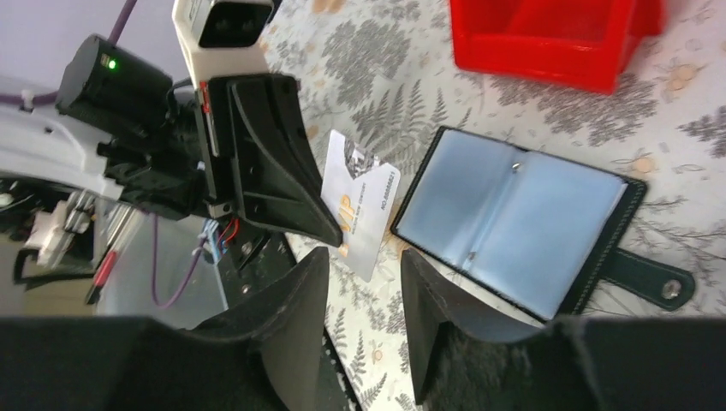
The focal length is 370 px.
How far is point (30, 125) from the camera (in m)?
0.300
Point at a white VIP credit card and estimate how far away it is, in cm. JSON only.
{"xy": [361, 179], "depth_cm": 21.1}
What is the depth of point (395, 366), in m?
0.293
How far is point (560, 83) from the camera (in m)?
0.240
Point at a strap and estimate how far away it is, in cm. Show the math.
Position in the image: (661, 282)
Opposite edges: (642, 297), (657, 262)
Apparent size = √((657 − 642)² + (297 − 262)²) = 38 px
Physical size ≈ 2.1 cm
Distance = focal length × physical size ÷ apparent size = 370 × 2.1 ÷ 38 = 20.4 cm
